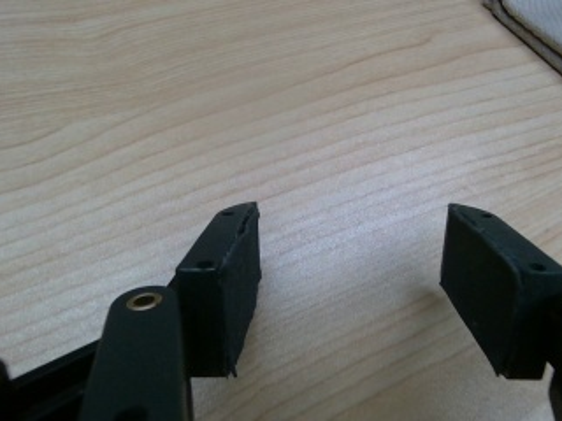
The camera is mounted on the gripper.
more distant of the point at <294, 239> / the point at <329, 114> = the point at <329, 114>
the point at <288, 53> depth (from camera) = 6.4 inches
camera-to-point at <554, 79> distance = 6.2 inches
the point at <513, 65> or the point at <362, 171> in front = the point at <362, 171>
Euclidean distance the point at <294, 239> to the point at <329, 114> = 2.2 inches
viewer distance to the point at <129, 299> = 2.7 inches
